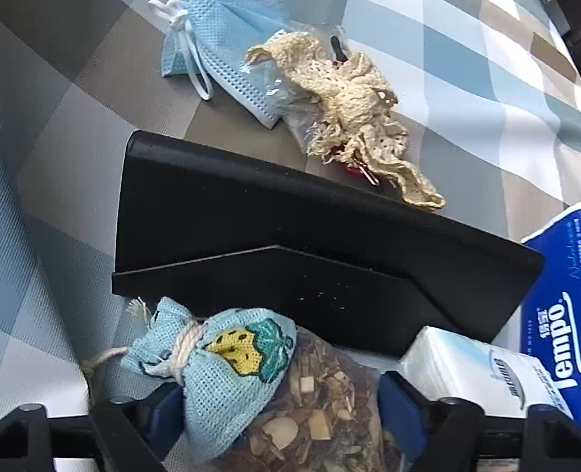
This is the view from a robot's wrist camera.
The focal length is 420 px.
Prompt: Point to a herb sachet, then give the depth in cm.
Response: (286, 404), 11.6 cm

